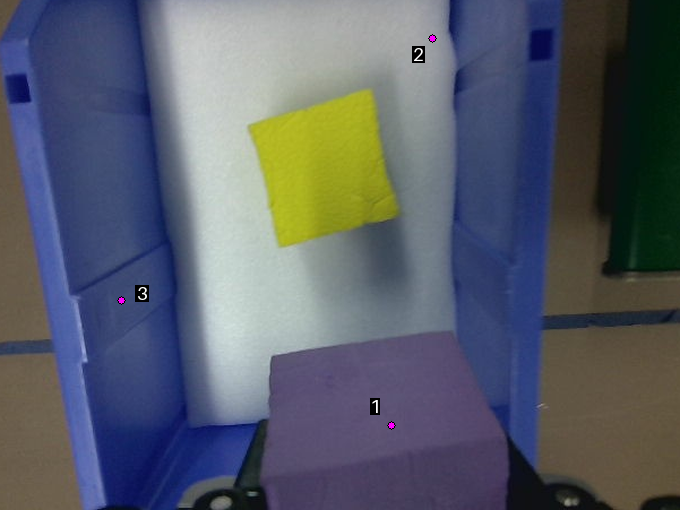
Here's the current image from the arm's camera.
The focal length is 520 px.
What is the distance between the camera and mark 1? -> Mark 1 sits about 11.9 cm away.
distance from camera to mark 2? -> About 28.1 cm from the camera.
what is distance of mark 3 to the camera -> Somewhere near 25.1 cm.
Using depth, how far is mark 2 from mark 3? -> approx 21.0 cm
